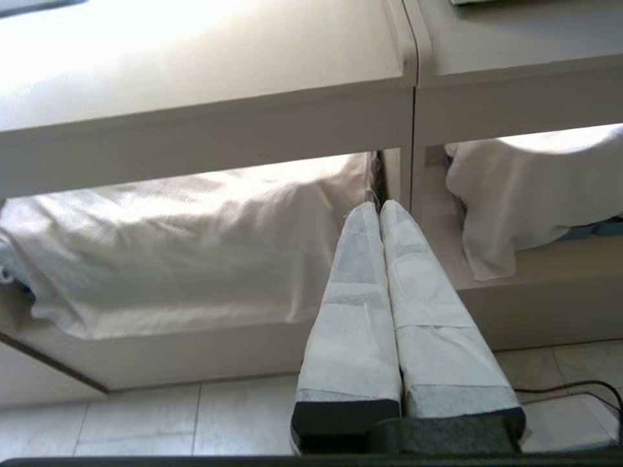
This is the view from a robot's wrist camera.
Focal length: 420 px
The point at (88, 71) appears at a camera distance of 51.8 cm.
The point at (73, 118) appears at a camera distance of 46.1 cm.
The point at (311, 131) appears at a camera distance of 47.7 cm.
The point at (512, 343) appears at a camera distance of 103.1 cm.
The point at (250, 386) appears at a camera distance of 116.2 cm.
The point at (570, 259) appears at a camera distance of 79.7 cm.
